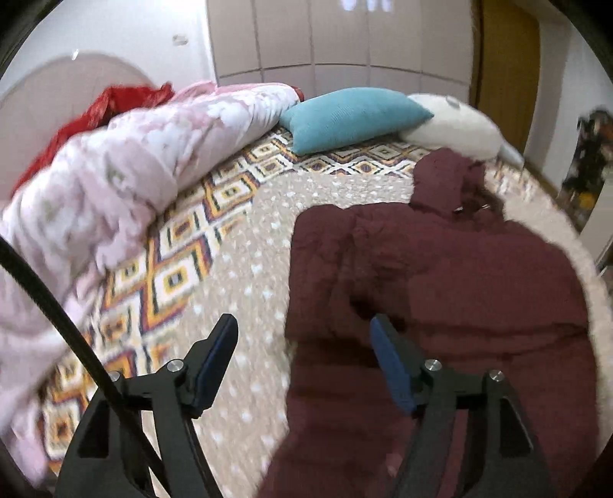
- Depth estimate for the spot at column 455, row 349, please.
- 7.7 inches
- Need depth of the bed at column 245, row 276 from the camera.
- 12.5 inches
- Please tell me the depth of the spot at column 288, row 207 as seen from the camera.
- 16.4 inches
- Need the farther of the spot at column 278, row 234 and the teal pillow at column 353, row 114 from the camera.
- The teal pillow at column 353, row 114
- Tell me the distance between the camera and the white pillow at column 455, row 130.
- 20.5 inches
